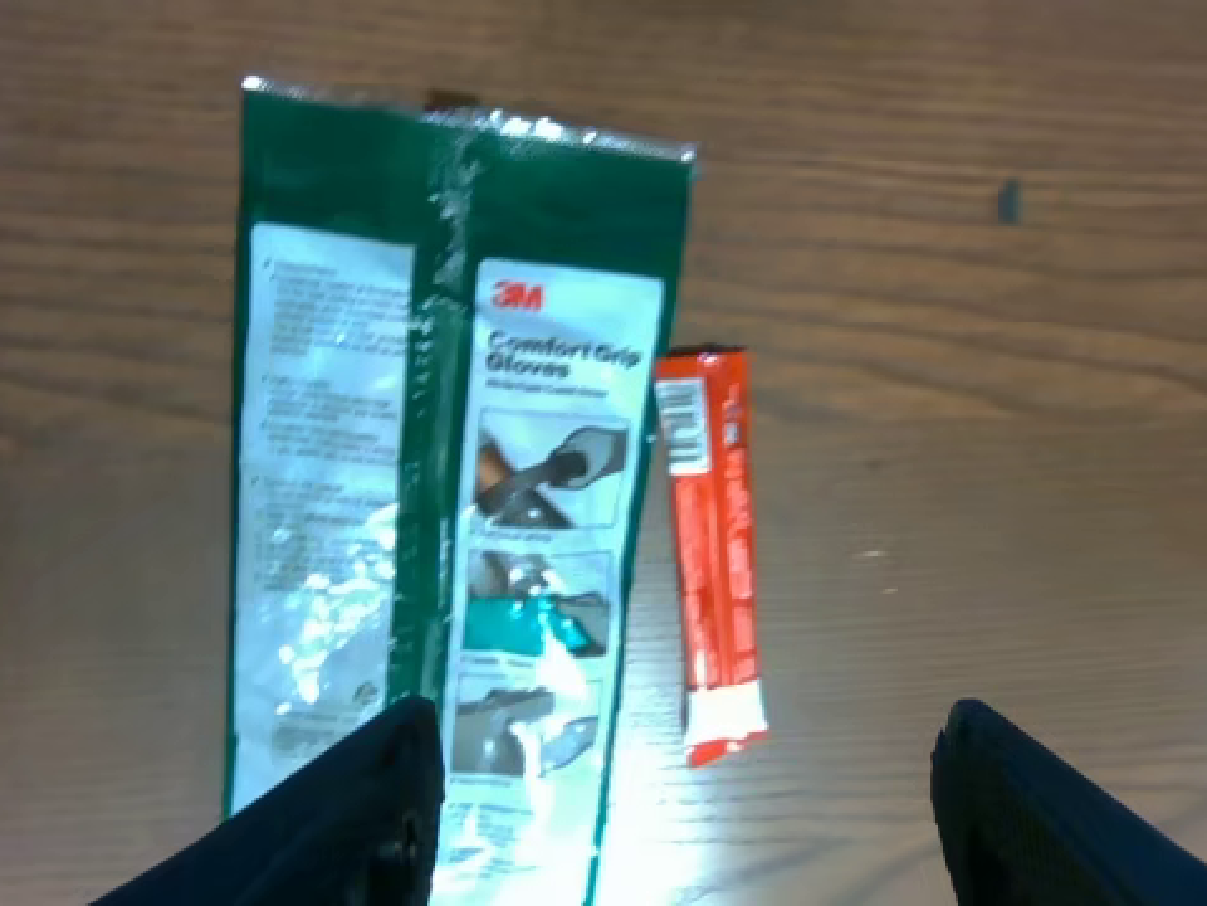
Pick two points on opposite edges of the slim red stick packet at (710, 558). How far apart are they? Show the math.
Physical size ≈ 15.5 cm
Opposite edges: (699, 351), (722, 753)
Size in the image = sqrt((722 - 699)^2 + (753 - 351)^2) = 403 px
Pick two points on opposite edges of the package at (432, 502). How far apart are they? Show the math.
Physical size ≈ 13.2 cm
Opposite edges: (237, 475), (635, 531)
Size in the image = sqrt((635 - 237)^2 + (531 - 475)^2) = 402 px
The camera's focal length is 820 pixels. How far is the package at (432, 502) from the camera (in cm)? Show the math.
Distance = focal length * physical size / size in the image = 820 * 13.2 / 402 = 26.9 cm
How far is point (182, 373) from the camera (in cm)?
26.2
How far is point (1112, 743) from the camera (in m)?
0.36
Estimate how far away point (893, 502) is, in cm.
31.3
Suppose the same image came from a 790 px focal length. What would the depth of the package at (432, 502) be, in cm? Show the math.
Distance = focal length * physical size / size in the image = 790 * 13.2 / 402 = 25.9 cm
